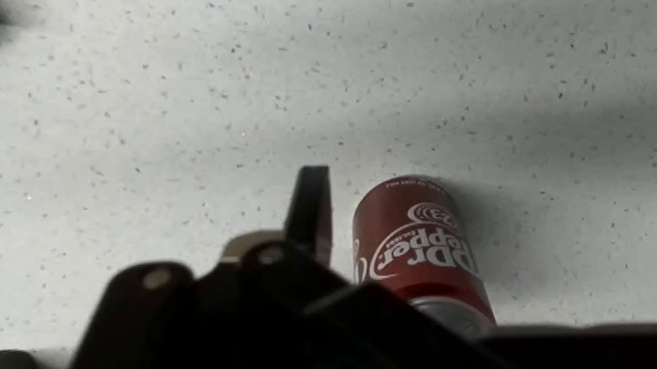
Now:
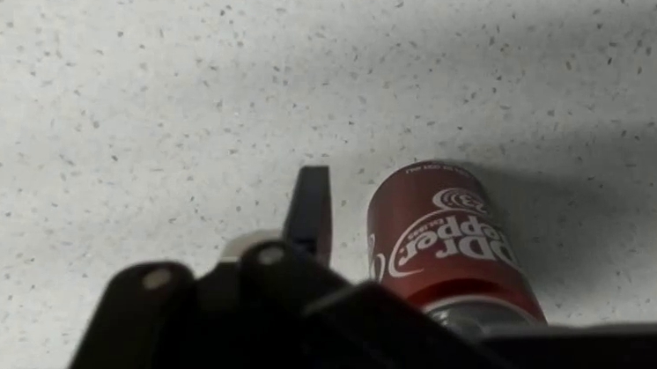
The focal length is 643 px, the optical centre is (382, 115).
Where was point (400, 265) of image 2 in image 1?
[379, 269]
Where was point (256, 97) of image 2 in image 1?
[260, 121]
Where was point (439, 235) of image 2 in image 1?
[411, 245]
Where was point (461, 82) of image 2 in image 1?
[435, 111]
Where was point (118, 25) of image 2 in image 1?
[143, 59]
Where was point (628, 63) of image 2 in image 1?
[575, 98]
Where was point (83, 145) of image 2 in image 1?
[110, 159]
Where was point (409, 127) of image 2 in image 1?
[390, 147]
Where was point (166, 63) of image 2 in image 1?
[183, 92]
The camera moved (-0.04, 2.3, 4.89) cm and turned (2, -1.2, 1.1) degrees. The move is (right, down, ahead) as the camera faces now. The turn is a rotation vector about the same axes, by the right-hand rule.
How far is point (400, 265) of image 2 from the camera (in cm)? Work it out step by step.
Match in image 1: (379, 269)
Lens distortion: small
Without the rotation = (379, 269) rotated by (-2, 1.2, -1.1) degrees = (396, 293)
Shift in y = 293 - 265 = 28 px
Pixels from centre = 293 - 115 = 178 px
Depth = (focal length · move down - pixels from centre · move ahead) / shift = (643 · 2.3 - 178 · 4.89) / 28 = (1478.9 - 870.42) / 28 = 608.48 / 28 = 21.7 cm
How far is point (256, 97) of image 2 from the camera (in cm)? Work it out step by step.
Match in image 1: (260, 121)
Lens distortion: small
Without the rotation = (260, 121) rotated by (-2, 1.2, -1.1) degrees = (274, 146)
Shift in y = 146 - 97 = 49 px
Pixels from centre = 146 - 115 = 31 px
Depth = (focal length · move down - pixels from centre · move ahead) / shift = (643 · 2.3 - 31 · 4.89) / 49 = (1478.9 - 151.59) / 49 = 1327.31 / 49 = 27.1 cm
